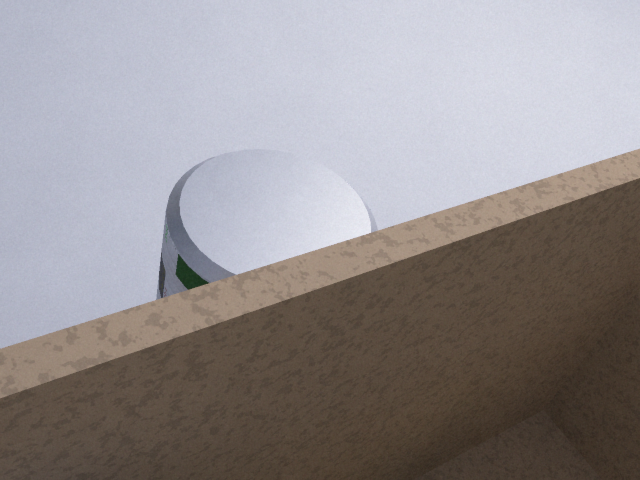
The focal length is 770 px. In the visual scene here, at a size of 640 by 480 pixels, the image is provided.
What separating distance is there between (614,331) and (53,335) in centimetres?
24.7

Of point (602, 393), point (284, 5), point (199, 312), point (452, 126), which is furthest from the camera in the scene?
point (284, 5)

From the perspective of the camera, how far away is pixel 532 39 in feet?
2.067

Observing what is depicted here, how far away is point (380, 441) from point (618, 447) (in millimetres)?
131

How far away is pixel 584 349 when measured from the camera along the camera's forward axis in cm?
32.3

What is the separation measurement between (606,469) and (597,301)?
0.102 m

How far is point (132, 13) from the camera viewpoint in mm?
527

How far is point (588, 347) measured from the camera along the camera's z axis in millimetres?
325

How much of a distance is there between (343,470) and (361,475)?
0.019 meters

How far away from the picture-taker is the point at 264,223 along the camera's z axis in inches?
10.10

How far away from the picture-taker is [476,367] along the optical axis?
25.9cm

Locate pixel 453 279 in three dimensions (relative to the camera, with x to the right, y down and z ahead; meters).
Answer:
(0.034, 0.010, 0.196)

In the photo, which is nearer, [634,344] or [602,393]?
[634,344]

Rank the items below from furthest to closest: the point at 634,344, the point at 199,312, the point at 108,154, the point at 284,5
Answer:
1. the point at 284,5
2. the point at 108,154
3. the point at 634,344
4. the point at 199,312

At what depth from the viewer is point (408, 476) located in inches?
12.40

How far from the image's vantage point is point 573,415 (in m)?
0.349

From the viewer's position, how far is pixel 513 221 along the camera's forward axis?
0.190 metres

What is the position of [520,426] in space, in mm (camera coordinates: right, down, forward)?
(93, 86, 355)

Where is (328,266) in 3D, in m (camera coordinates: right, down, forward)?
(0.002, 0.006, 0.166)

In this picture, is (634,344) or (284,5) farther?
(284,5)

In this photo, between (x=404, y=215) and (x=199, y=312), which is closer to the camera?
(x=199, y=312)

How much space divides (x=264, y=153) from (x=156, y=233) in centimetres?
13.0
